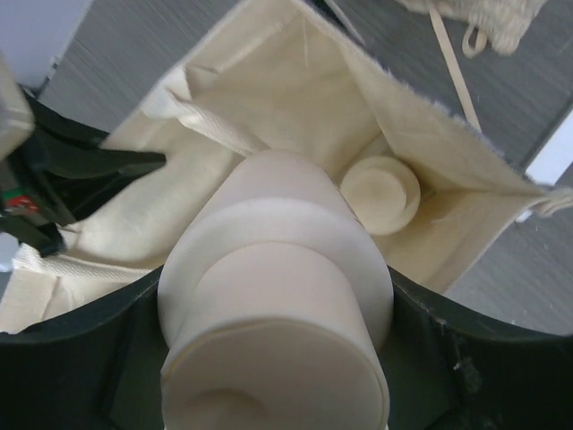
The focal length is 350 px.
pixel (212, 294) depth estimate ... 83 mm
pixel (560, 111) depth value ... 357 mm
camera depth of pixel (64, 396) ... 65 mm
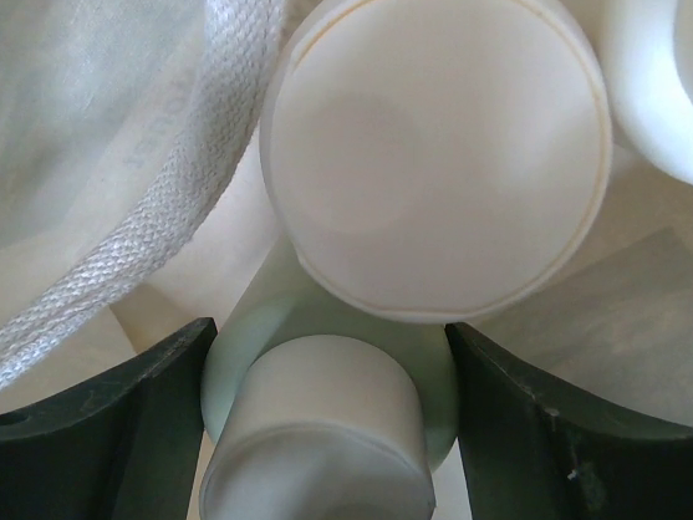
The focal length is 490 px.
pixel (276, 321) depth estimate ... 119 mm
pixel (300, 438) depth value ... 87 mm
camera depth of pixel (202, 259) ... 252 mm
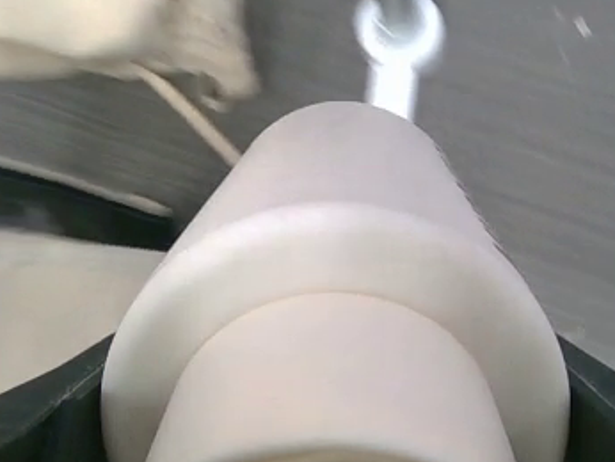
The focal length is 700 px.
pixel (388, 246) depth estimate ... 97 mm
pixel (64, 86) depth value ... 547 mm
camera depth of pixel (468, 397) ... 85 mm
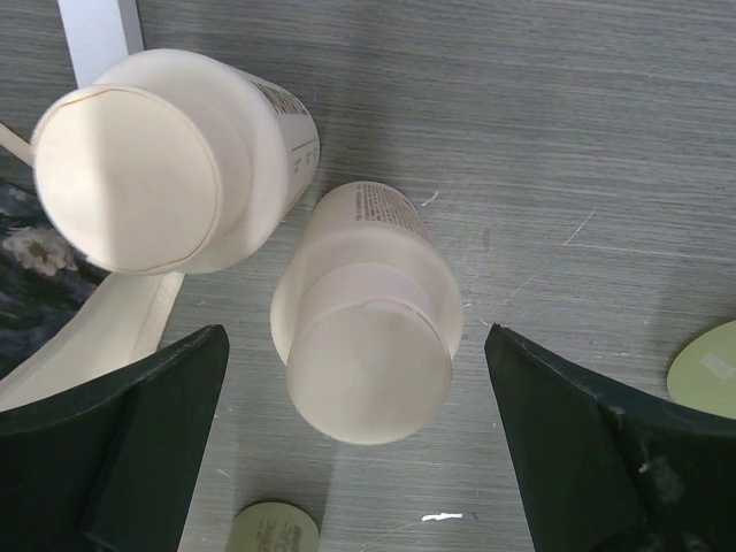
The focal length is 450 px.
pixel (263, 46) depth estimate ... 236 mm
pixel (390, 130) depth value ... 251 mm
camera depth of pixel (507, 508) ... 346 mm
